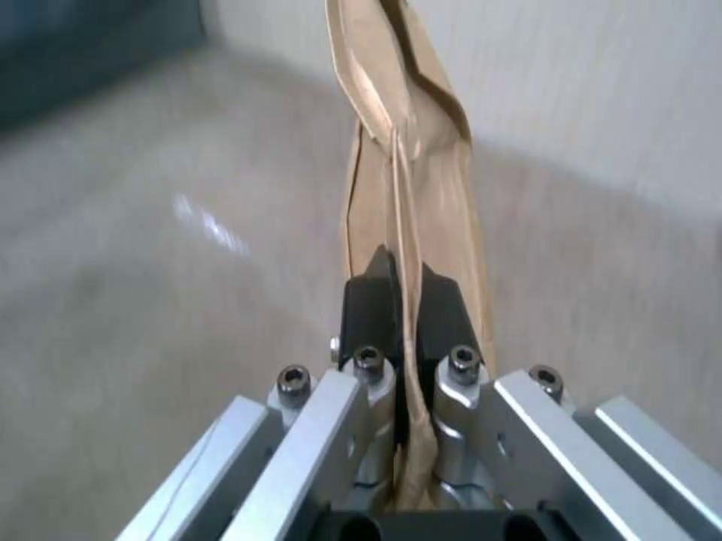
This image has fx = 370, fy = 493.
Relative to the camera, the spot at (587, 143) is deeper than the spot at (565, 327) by 7.0 inches.
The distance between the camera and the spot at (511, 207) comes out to 25.3 inches.
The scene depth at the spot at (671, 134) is 23.8 inches.
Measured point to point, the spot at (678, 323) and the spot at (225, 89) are 36.5 inches apart.
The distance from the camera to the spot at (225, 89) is 34.5 inches.
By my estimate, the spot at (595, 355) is 18.5 inches from the camera.
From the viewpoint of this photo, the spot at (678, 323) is 19.9 inches away.
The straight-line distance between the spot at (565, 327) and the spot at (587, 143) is 12.8 inches.
